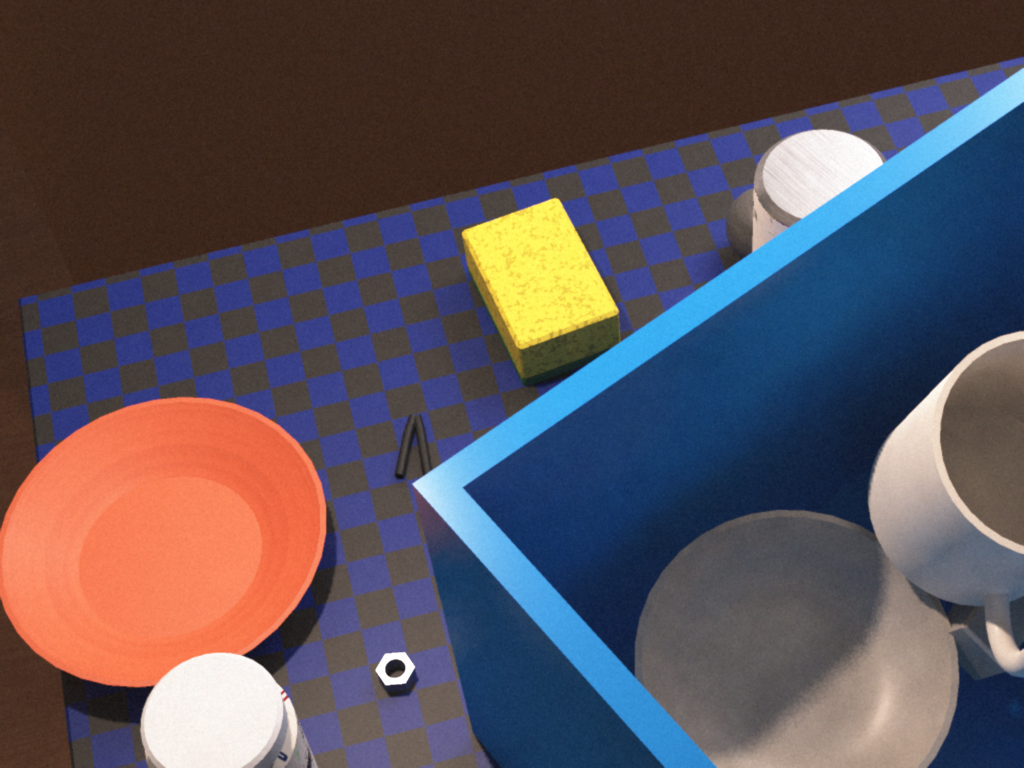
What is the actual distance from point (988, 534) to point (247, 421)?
1.378ft

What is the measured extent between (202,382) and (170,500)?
0.077 metres

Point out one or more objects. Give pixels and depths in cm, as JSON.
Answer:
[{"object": "plate", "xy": [161, 540], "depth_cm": 98.2}, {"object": "sponge", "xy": [541, 291], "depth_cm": 101.1}]

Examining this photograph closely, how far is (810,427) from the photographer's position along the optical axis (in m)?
0.893

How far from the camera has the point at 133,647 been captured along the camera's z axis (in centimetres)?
94.4

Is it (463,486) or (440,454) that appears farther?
(440,454)

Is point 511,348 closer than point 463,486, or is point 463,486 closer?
point 463,486

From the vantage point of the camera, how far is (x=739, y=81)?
54.68 inches

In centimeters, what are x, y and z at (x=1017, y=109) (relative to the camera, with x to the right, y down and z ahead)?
(21.2, -11.5, 81.5)

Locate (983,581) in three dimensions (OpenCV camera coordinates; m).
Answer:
(0.187, 0.078, 0.769)

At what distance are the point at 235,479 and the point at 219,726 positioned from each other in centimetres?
22.3

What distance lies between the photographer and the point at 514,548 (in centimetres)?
71.1

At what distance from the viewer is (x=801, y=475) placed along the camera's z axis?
36.30 inches

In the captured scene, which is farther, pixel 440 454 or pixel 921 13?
pixel 921 13

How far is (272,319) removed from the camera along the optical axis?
3.485 ft

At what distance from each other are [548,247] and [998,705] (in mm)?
329

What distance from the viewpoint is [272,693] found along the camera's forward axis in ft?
2.627

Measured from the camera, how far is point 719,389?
0.810m
